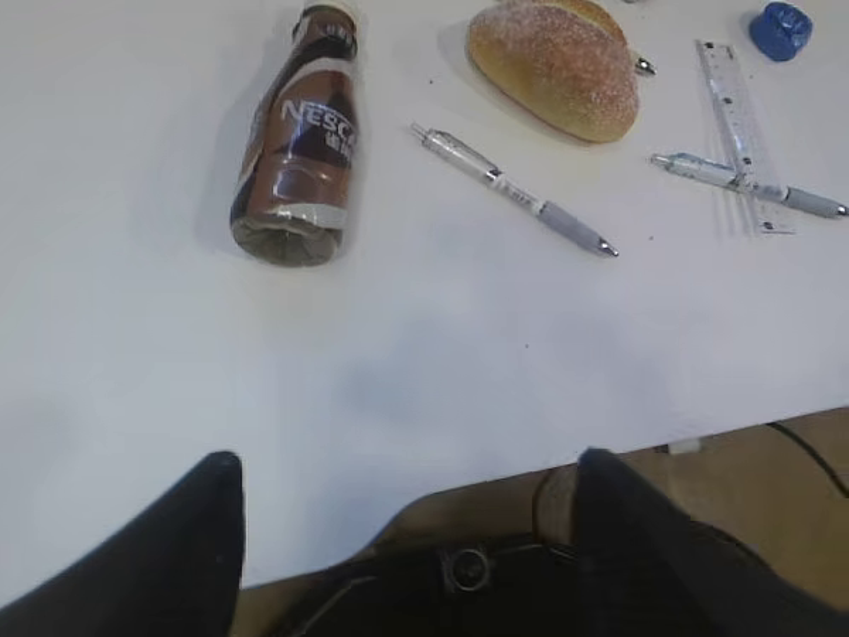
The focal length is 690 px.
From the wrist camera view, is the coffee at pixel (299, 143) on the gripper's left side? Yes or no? Yes.
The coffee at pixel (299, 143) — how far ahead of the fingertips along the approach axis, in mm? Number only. 250
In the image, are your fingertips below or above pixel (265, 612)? Above.
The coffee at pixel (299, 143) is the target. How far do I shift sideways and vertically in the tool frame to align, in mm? 53 to the left, then 29 up
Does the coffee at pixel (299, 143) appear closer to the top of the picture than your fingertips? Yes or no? Yes.
